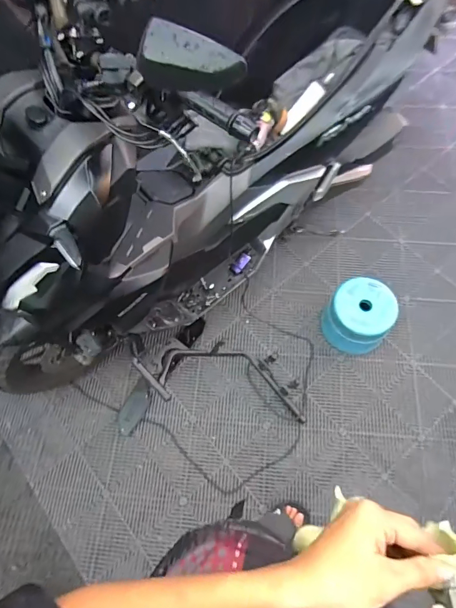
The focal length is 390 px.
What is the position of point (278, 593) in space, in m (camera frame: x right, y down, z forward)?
(0.041, 0.235, 0.321)

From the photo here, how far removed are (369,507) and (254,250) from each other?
1.141m

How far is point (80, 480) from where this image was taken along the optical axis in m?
1.465

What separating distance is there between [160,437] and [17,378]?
54.6cm

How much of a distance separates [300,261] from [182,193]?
778mm

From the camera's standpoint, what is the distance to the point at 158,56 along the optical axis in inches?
17.79

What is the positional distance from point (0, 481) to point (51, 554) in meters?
0.332

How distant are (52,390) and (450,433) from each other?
60.11 inches

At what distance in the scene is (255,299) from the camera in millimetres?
1711

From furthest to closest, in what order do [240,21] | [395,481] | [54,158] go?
[240,21]
[395,481]
[54,158]

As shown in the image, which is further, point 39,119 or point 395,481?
point 395,481

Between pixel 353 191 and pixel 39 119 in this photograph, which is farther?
pixel 353 191

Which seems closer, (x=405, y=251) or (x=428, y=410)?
(x=428, y=410)

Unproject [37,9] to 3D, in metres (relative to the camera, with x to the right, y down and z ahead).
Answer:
(-0.349, -0.538, 0.721)

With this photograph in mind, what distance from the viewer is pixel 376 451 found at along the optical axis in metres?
1.436

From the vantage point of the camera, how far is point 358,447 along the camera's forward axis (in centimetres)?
144.2

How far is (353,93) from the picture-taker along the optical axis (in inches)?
45.40

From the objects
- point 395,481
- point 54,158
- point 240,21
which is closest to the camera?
point 54,158

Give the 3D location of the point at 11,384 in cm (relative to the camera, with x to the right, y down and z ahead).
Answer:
(-69.0, 25.6, 125.7)

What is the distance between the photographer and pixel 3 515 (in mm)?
1428

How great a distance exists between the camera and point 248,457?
4.777 ft

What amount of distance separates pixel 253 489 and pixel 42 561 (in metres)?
0.782

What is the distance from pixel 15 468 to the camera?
4.907 feet
